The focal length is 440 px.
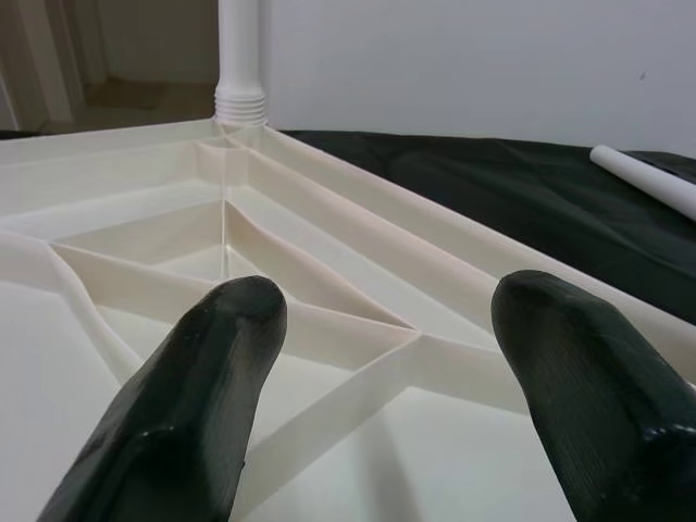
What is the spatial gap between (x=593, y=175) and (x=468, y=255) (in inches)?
12.26

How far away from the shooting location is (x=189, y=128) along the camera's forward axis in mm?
397

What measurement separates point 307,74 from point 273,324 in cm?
46.0

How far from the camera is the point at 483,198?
41.4 cm

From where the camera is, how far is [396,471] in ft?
0.556

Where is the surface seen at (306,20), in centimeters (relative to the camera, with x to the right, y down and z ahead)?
(-5.1, -25.6, 46.5)

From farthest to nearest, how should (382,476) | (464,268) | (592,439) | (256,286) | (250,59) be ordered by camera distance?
(250,59), (464,268), (382,476), (256,286), (592,439)

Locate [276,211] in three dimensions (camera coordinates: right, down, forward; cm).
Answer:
(-5.9, -3.8, 33.7)

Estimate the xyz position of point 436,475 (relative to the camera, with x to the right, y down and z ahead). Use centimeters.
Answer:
(3.1, 8.2, 16.9)

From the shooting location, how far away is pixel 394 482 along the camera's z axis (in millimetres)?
165

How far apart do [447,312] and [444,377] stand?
0.190 ft

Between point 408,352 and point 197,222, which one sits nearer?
point 408,352

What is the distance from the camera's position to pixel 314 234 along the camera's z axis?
315mm

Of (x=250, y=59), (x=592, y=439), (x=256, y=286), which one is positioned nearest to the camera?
(x=592, y=439)

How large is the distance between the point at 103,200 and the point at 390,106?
344 millimetres

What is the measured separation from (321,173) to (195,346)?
0.303 meters

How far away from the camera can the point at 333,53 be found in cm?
48.9

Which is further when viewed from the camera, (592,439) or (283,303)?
(283,303)

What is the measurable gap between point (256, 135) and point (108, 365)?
0.908ft

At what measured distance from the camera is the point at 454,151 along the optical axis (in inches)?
20.28

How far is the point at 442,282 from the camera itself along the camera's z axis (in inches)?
10.41

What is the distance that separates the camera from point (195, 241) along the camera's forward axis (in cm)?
27.7

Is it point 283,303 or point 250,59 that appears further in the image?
point 250,59
